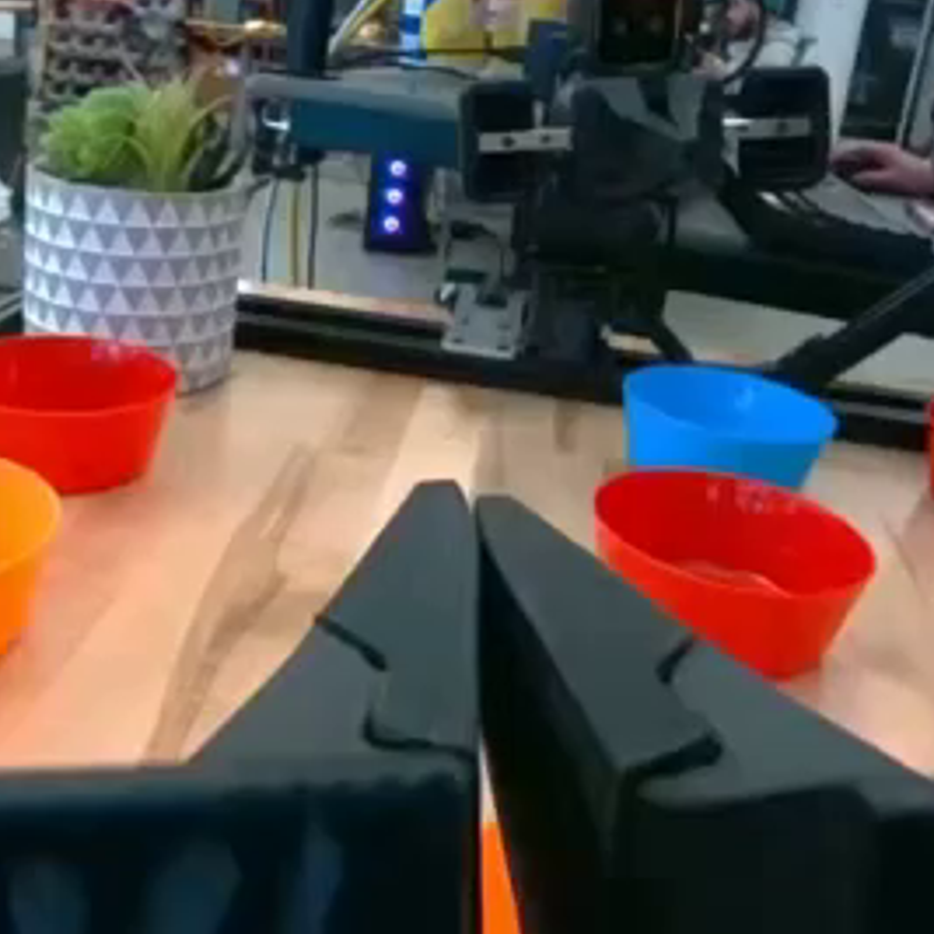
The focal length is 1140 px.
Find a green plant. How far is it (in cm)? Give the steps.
Position in the image: (141, 138)
Opposite edges: (43, 134), (229, 134)
Size in the image = 229 - 43 = 186 px
Actual size ~ 12.4 cm
Depth = focal length * actual size / size in the image = 1140 * 12.4 / 186 = 76.0 cm
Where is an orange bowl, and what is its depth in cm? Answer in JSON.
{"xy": [8, 519], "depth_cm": 52.1}
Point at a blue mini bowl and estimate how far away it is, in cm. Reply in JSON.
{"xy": [694, 432], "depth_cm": 68.4}
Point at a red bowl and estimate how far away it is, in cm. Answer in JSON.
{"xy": [71, 386], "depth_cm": 70.6}
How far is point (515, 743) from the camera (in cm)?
8.3
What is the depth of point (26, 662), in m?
0.488
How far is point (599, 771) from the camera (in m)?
0.065
